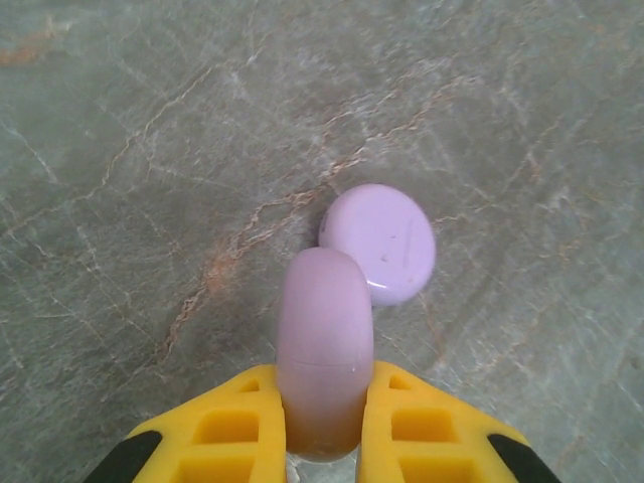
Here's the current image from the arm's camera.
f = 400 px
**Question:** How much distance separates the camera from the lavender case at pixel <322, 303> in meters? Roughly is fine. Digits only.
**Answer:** 0.08

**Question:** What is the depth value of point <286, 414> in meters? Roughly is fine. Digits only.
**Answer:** 0.07

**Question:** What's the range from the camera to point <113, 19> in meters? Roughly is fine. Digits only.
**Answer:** 0.15

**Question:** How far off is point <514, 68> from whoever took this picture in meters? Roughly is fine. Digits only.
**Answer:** 0.25

